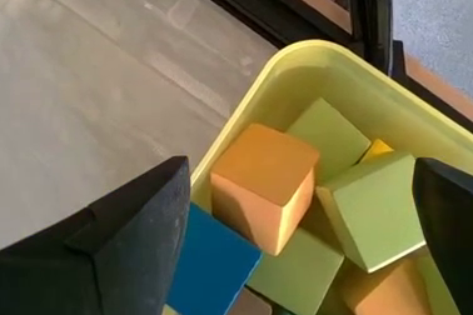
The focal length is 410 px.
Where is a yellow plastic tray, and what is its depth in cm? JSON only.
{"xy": [314, 69], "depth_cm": 14.9}
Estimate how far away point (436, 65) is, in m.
1.091
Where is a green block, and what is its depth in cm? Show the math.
Position in the image: (294, 274)
Opposite edges: (278, 304), (317, 237)
Apparent span = sqrt((317 - 278)^2 + (304 - 237)^2) = 78 px
True span ≈ 2.8 cm
Depth = focal length * true span / apparent span = 410 * 2.8 / 78 = 14.7 cm
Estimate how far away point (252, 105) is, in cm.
13.9
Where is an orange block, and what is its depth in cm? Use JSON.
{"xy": [383, 294], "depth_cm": 15.1}
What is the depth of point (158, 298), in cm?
8.5
